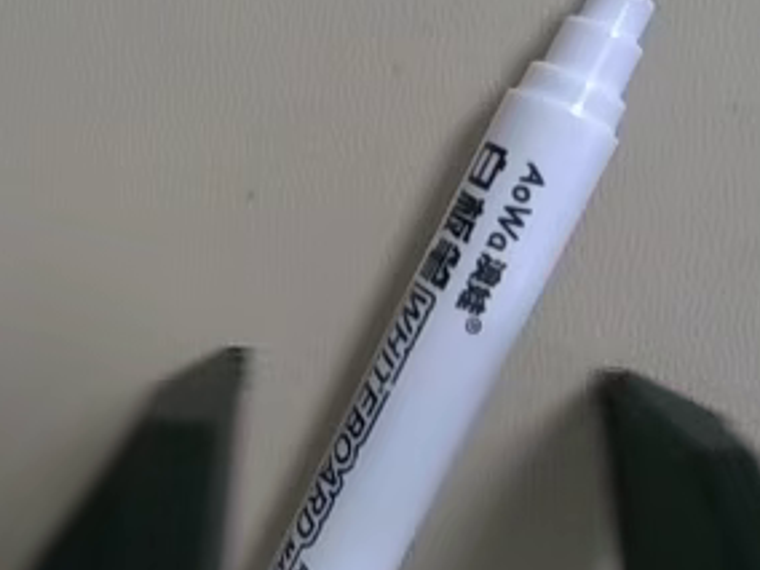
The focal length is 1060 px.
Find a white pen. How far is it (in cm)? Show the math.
Position in the image: (429, 386)
Edges: (380, 341), (485, 393)
Apparent size = sqrt((485 - 380)^2 + (393 - 341)^2) = 117 px
Physical size ≈ 1.4 cm
Depth = focal length * physical size / apparent size = 1060 * 1.4 / 117 = 12.7 cm
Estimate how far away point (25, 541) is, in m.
0.15
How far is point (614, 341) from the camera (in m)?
0.13
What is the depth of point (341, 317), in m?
0.14
